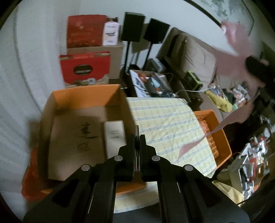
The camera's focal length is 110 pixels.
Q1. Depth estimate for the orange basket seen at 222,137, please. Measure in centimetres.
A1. I'd say 48.1 centimetres.

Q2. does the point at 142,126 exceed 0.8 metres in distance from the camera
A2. no

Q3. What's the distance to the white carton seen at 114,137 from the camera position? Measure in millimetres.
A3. I'd say 257 millimetres.

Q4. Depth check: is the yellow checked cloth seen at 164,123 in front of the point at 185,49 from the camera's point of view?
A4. yes

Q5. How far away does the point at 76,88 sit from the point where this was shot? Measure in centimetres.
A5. I'd estimate 28.4 centimetres.

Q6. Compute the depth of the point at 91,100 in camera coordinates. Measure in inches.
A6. About 13.3 inches from the camera.

